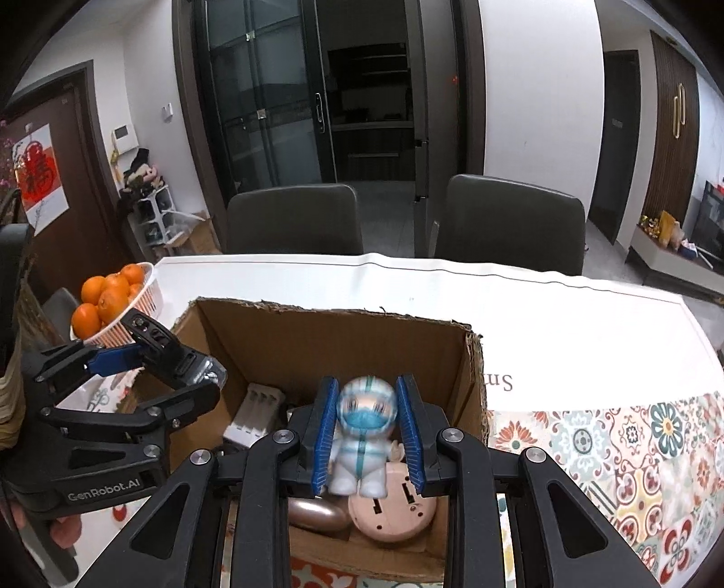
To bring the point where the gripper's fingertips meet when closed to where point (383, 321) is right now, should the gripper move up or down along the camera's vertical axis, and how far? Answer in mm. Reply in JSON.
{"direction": "up", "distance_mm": 30}

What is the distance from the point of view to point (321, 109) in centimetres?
105.9

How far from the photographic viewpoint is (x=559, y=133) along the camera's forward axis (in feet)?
2.628

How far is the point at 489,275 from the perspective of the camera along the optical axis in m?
0.450

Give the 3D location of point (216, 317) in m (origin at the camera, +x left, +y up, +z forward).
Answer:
(0.133, -0.005, 0.224)

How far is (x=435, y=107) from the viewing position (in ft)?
3.476

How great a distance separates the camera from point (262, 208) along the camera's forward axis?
598 millimetres

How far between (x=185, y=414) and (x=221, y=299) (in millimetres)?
122

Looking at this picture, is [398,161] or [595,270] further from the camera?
[398,161]

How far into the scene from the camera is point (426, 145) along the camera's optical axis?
122.3 cm

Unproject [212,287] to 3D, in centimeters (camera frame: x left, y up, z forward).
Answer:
(31.0, 4.8, 50.2)

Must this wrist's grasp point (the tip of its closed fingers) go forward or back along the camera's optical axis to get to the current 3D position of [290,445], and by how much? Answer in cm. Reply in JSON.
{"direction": "back", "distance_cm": 5.4}

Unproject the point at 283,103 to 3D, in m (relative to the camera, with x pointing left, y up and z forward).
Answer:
(0.414, 1.042, 1.067)

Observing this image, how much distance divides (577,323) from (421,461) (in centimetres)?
41.8

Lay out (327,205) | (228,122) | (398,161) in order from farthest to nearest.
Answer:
(398,161) > (228,122) > (327,205)

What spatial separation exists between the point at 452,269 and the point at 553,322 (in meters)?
0.198

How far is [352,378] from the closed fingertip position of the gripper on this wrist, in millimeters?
114

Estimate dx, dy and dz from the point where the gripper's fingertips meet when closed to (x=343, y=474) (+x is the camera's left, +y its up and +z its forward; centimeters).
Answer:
(1.1, -3.1, -2.7)

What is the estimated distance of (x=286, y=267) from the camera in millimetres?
523

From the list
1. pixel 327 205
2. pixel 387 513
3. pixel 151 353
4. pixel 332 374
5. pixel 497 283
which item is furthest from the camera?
pixel 327 205

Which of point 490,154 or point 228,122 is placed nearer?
point 490,154

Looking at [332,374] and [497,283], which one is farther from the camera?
[497,283]

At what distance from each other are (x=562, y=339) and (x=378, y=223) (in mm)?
2020

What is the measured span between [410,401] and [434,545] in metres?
0.153

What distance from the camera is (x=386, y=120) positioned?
8.201ft

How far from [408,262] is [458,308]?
0.143 metres

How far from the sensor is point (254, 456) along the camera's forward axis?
0.221 feet
